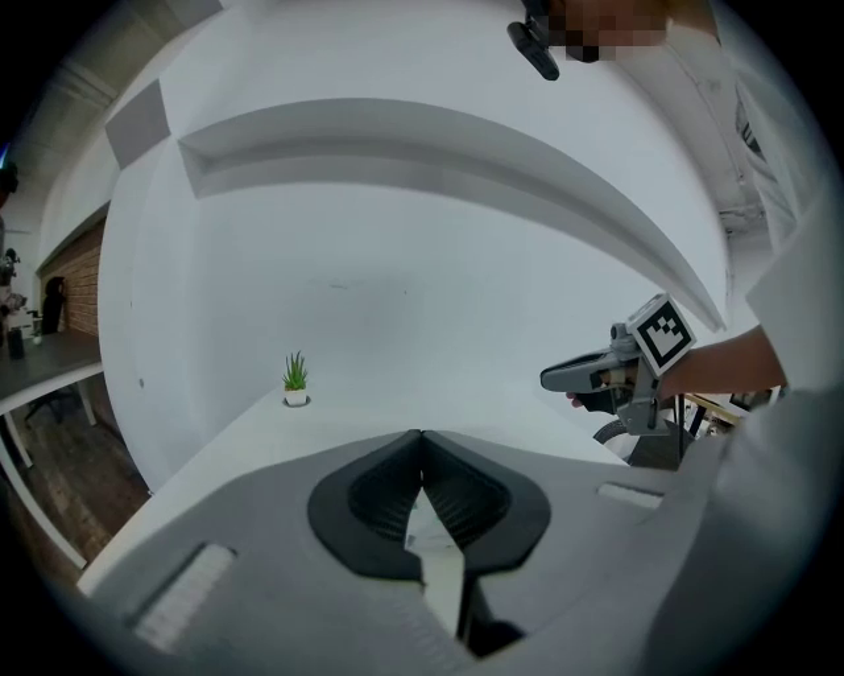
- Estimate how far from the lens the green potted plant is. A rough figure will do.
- 41 cm
